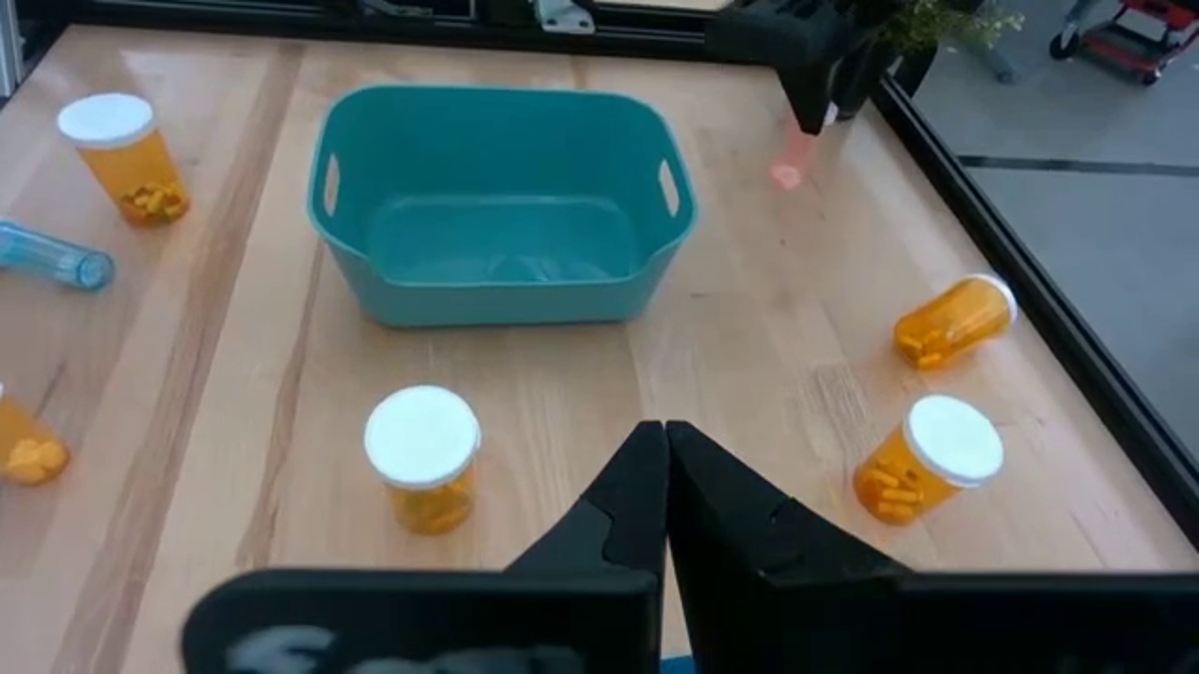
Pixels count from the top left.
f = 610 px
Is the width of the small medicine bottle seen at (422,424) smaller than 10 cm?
yes
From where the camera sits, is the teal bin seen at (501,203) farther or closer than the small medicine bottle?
farther
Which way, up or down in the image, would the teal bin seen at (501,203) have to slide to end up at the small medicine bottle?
down
